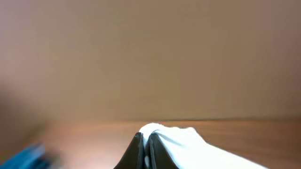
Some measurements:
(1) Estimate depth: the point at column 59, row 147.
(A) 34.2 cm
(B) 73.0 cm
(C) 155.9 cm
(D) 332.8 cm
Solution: B
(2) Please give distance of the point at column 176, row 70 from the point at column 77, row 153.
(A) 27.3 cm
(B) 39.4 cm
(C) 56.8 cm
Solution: C
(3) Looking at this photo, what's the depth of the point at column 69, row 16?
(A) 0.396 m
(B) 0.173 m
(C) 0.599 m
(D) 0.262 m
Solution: A
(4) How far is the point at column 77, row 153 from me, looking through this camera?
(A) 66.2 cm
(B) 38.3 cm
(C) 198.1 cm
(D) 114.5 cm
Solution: A
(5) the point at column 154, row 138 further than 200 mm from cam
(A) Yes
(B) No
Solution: B
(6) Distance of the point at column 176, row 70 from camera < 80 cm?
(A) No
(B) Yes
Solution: B
